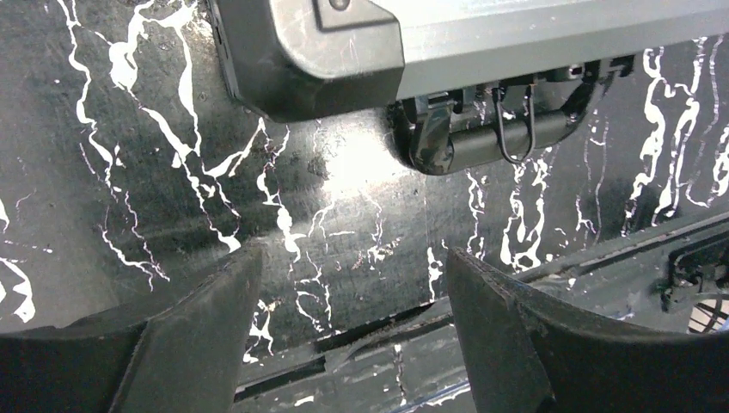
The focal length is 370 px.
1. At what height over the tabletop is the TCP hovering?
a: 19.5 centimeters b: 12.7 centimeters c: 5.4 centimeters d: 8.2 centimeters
d
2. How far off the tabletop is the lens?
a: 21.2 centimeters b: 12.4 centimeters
a
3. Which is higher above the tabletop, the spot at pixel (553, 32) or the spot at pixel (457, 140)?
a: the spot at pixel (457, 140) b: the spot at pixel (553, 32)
b
